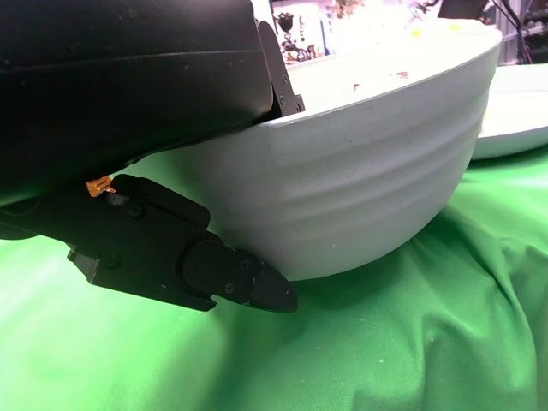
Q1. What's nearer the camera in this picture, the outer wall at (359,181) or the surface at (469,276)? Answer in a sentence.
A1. When the outer wall at (359,181) and the surface at (469,276) are compared by distance to the camera, the closer is the outer wall at (359,181).

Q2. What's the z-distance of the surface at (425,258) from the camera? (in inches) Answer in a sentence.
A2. From the lens, the surface at (425,258) is about 6.9 in away.

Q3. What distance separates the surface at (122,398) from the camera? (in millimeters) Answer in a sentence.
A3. From the lens, the surface at (122,398) is about 139 mm away.

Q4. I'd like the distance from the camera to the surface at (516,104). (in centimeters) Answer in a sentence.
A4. The surface at (516,104) lies at roughly 36.1 cm from the camera.

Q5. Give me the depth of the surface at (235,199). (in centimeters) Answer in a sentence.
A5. From the viewpoint of this photo, the surface at (235,199) is 12.4 cm away.

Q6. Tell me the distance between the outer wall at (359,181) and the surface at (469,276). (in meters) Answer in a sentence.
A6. The surface at (469,276) lies at a distance from the outer wall at (359,181) of about 0.085 m.

